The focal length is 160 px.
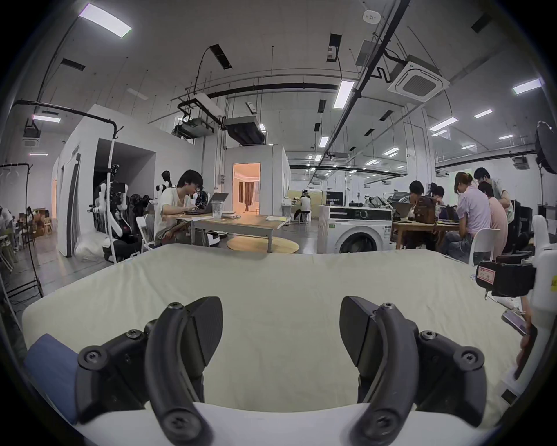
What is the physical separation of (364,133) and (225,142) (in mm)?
7081

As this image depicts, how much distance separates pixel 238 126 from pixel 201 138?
1.912m

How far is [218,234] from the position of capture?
300.8 cm

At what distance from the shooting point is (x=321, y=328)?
1.139ft

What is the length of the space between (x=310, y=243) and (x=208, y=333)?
3.759 m

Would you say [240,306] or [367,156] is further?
[367,156]

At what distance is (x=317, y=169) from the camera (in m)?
7.624

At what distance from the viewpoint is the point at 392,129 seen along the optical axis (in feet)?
18.059

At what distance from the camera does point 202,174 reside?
18.204ft

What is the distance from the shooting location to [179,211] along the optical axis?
1246 mm

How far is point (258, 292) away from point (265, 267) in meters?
0.242

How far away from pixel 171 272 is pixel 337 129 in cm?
657.6

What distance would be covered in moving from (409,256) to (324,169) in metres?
7.447

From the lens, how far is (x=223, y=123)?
183.37 inches

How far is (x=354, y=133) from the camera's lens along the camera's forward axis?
7408 millimetres

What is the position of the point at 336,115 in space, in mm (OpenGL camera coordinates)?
(2717, 5097, -6403)

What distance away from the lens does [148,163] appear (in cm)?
360.8

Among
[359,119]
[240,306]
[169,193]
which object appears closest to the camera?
[240,306]

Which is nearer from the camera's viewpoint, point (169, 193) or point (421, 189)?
point (169, 193)

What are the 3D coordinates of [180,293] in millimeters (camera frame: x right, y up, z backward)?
(-319, -230, -448)

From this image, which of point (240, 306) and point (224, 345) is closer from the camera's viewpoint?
point (224, 345)

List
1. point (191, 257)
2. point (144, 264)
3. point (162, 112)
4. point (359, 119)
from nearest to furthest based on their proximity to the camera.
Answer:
point (144, 264) → point (191, 257) → point (162, 112) → point (359, 119)

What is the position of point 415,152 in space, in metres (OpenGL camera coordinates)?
(5.285, 2.767, -4.561)
